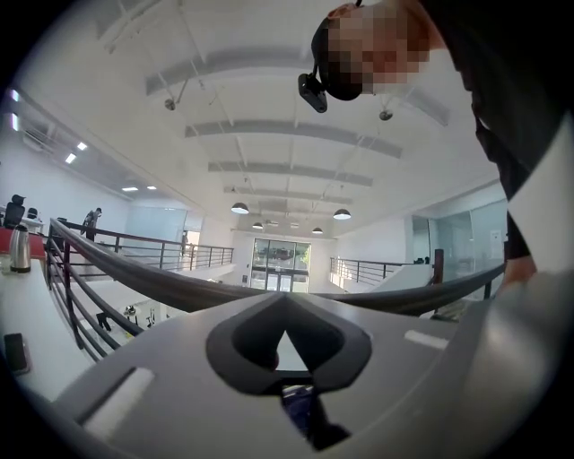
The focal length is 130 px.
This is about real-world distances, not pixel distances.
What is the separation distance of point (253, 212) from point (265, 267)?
3090 mm

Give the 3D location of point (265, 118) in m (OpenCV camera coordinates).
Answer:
(-0.383, -2.223, 2.317)

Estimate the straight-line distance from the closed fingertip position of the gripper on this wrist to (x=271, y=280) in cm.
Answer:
766.3

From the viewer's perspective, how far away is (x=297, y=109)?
2.05 m

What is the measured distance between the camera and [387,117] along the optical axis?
45.36 inches

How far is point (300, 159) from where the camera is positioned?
347.7cm

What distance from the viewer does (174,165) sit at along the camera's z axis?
2576 millimetres

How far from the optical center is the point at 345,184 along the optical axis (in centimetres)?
414.9

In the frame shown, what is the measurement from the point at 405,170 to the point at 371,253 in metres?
2.65

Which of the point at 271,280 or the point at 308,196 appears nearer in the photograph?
the point at 308,196

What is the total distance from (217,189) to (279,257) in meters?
4.62

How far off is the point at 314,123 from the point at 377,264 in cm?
409.6

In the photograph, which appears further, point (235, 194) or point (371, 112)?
point (235, 194)

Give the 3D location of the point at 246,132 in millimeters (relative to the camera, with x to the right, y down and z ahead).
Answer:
(-819, -2035, 2483)

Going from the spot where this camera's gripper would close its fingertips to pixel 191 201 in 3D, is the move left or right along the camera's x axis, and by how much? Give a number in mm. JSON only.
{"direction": "left", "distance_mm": 2741}

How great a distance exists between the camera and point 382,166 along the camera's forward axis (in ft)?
10.14

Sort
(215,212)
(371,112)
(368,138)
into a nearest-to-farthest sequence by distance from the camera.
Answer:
(371,112) < (368,138) < (215,212)

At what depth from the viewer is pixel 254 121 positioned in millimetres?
2392

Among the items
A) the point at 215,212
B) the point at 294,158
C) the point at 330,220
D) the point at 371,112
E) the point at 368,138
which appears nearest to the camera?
the point at 371,112

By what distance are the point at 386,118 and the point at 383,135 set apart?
1530mm

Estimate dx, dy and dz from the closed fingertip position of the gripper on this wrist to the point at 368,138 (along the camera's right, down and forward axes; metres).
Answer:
(1.838, -2.039, 2.307)

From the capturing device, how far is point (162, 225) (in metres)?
4.36

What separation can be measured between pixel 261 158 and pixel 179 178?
2.27m

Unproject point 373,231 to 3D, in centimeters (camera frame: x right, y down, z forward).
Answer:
(290.7, 12.8, 399.9)

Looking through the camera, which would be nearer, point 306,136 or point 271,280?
point 306,136

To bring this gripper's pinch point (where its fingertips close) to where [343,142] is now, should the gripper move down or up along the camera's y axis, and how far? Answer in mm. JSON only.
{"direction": "up", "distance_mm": 1861}

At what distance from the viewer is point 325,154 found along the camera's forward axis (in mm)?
3178
